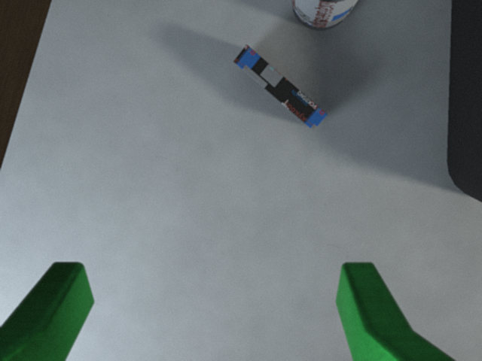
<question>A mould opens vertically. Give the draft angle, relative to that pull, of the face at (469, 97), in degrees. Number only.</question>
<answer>0</answer>
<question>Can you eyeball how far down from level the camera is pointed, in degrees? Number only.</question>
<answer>75</answer>
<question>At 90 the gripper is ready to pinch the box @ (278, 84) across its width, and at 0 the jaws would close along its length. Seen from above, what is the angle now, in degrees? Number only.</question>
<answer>40</answer>
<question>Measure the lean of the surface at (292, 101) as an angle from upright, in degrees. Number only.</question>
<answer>90</answer>
